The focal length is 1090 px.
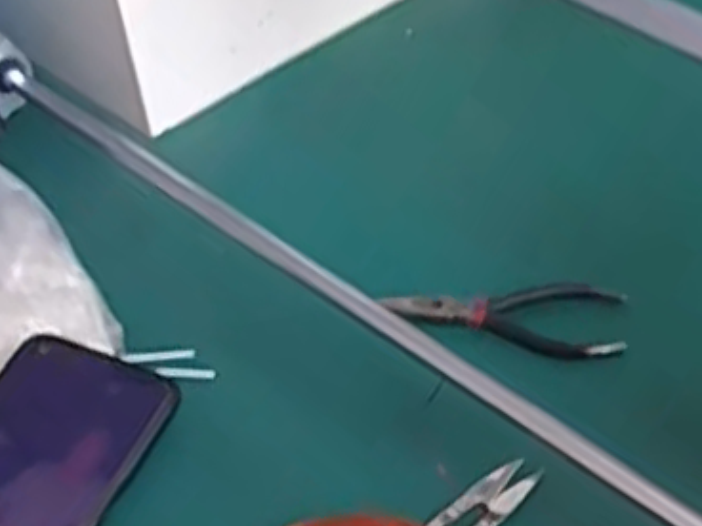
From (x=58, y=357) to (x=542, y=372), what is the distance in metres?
0.231

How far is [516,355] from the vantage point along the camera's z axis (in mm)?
544

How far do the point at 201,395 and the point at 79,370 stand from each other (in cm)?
5.6

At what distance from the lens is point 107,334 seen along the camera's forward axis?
55.2 cm

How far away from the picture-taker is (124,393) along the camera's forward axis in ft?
1.704

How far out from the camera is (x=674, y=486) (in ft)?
1.637

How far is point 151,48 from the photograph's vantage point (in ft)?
2.187

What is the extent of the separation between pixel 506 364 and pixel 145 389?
17.3 cm

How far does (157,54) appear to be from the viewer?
0.672 m

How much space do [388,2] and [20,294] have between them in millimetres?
336

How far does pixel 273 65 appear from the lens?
0.733 meters

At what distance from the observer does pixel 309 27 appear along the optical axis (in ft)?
2.424

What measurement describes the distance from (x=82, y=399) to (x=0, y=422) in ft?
0.116

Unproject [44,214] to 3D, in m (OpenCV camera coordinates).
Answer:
(-0.160, -0.024, 0.618)

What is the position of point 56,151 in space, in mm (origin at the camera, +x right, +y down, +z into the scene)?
(-163, -60, 659)

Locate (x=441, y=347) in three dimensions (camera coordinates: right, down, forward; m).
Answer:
(0.046, 0.043, 0.543)

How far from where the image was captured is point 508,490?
474 mm

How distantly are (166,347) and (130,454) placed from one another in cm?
6.7
